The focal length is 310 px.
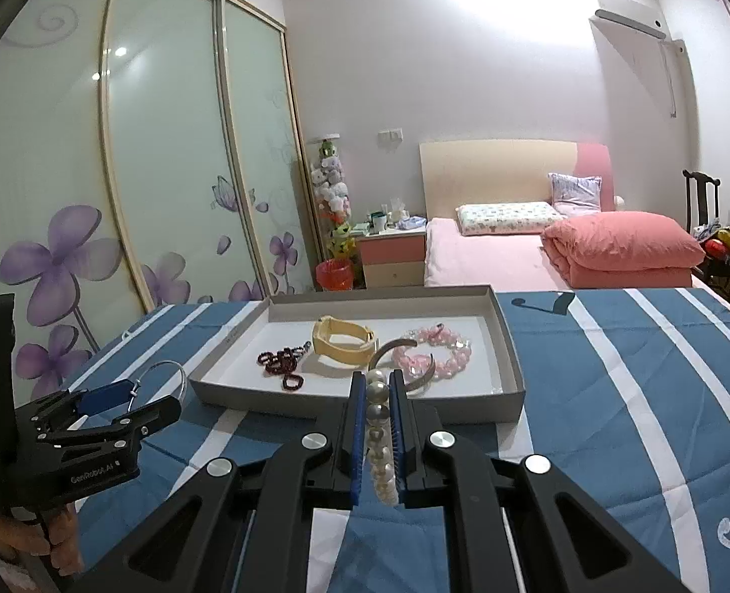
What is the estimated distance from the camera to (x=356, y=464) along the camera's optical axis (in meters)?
0.069

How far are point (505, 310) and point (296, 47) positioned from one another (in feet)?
8.448

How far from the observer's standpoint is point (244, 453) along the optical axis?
23.3cm

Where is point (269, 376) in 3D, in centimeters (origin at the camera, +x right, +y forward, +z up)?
(-10.9, 33.2, -9.0)

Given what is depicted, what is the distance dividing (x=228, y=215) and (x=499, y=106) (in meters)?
1.916

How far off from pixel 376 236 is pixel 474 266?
845 mm

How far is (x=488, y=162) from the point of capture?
6.197 ft

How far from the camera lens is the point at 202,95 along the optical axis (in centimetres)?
113.9

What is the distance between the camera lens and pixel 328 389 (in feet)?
0.987

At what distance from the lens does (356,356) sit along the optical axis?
31.9 centimetres

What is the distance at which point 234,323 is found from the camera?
480mm

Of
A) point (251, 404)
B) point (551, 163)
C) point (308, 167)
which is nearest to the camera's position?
point (251, 404)

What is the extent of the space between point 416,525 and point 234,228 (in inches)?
62.83

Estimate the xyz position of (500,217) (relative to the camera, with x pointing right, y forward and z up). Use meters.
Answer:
(0.795, 1.669, 0.473)

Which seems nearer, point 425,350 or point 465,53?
point 425,350

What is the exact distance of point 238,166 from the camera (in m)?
1.441

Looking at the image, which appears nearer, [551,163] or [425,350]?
[425,350]

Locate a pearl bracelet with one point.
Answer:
(381, 439)
